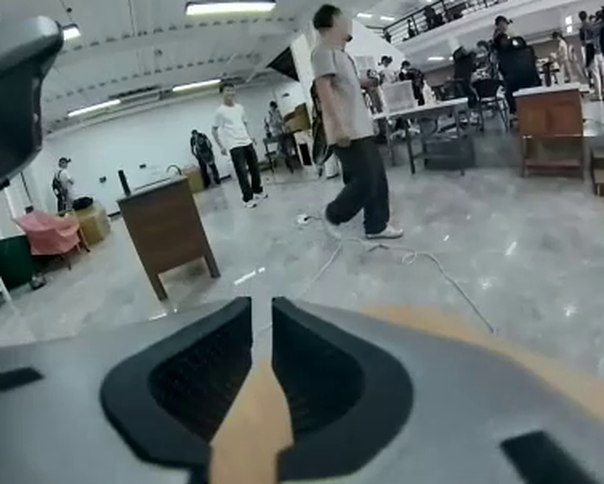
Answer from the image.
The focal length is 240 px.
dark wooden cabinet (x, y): [165, 229]
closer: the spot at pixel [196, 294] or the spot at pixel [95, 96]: The spot at pixel [196, 294].
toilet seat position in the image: Not in this picture.
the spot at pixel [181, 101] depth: 4.3 meters.
